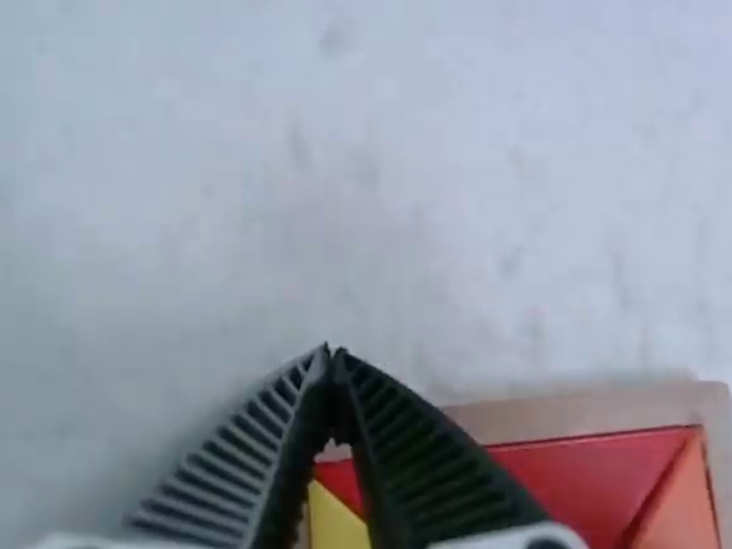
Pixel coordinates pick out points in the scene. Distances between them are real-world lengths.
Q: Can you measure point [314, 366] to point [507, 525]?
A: 5.0 cm
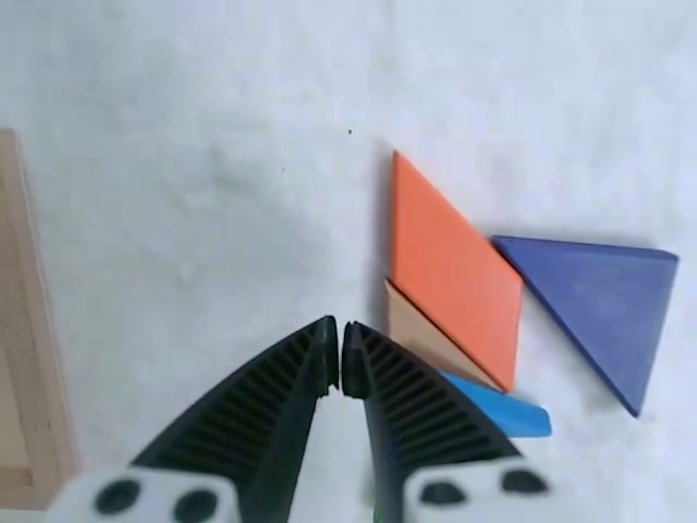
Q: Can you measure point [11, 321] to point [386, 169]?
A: 12.0 cm
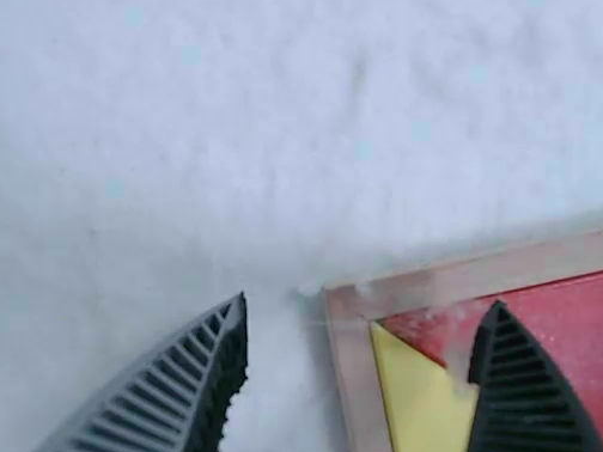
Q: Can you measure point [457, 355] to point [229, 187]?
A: 6.9 cm
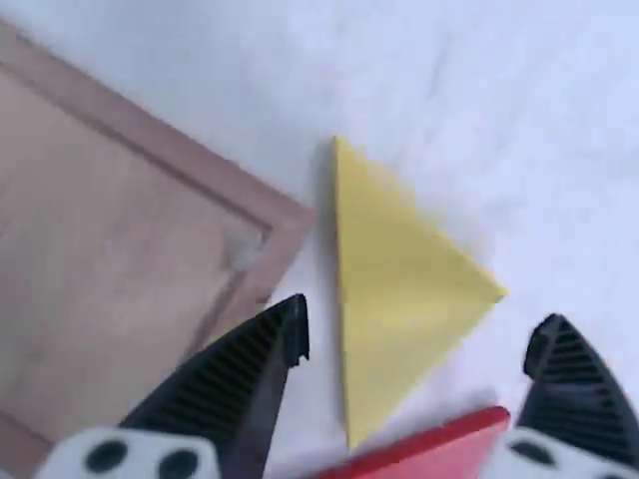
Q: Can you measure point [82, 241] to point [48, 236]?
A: 1.0 cm
